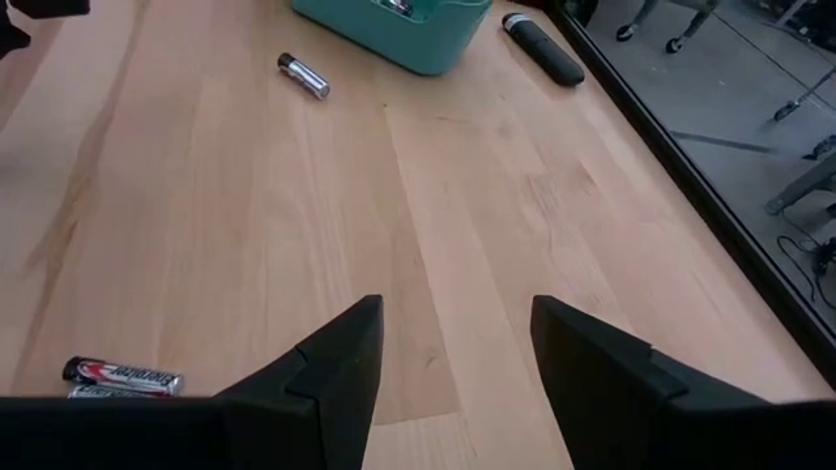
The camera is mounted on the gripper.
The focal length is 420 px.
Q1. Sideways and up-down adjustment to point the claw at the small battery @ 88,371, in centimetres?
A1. 14.6 centimetres left; 5.6 centimetres down

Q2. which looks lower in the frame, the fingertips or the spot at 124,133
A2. The fingertips

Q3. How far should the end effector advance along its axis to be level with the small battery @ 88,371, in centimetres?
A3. About 4.5 centimetres

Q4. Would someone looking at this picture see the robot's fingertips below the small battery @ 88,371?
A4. No

